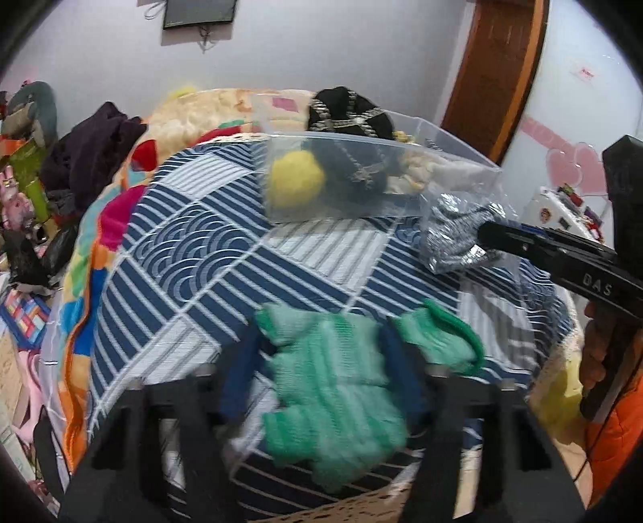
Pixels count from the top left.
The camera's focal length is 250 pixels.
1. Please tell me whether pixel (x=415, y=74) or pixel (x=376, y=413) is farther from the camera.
Pixel (x=415, y=74), I'd say.
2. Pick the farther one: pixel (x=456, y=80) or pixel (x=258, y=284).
Pixel (x=456, y=80) is farther.
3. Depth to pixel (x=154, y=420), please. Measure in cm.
Close to 5.4 cm.
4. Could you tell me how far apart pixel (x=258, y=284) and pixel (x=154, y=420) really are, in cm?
I get 10.0 cm.
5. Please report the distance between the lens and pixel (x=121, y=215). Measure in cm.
Maybe 33.6 cm.
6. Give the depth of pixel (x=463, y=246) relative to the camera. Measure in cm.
Roughly 15.4 cm.
